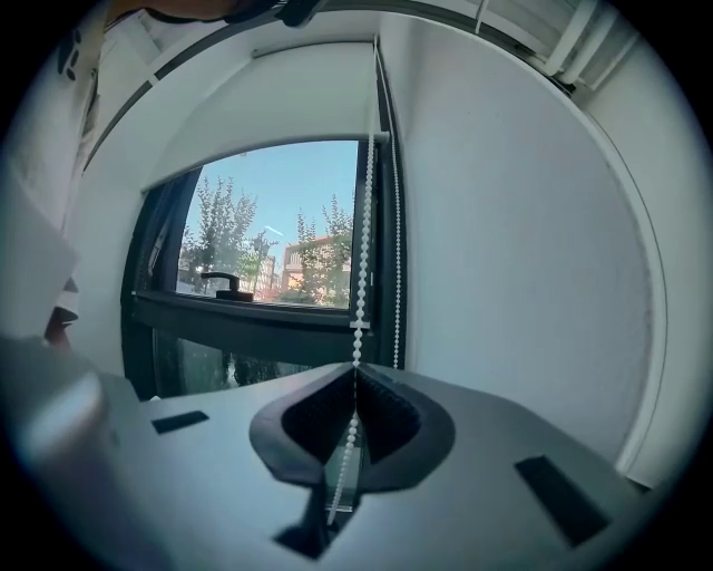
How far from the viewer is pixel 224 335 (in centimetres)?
27.7

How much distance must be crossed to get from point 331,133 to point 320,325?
0.360m

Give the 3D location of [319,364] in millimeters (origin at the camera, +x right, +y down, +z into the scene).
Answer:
(-65, 138, 267)

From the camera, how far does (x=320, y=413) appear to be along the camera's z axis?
67 mm

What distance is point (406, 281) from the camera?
0.247m

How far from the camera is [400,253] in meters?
0.248

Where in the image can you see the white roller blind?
(279, 100)

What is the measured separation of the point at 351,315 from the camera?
0.268m

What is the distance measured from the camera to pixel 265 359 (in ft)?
0.894

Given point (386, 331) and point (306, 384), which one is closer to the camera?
point (306, 384)

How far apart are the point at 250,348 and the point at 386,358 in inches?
9.71

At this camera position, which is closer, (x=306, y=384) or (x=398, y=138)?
(x=306, y=384)

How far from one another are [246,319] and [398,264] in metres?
0.284

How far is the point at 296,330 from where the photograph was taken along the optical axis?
27.3 cm

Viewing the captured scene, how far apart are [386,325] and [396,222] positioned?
0.160m

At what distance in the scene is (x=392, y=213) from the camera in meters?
0.256

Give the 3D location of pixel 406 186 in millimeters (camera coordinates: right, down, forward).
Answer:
(82, -162, 255)
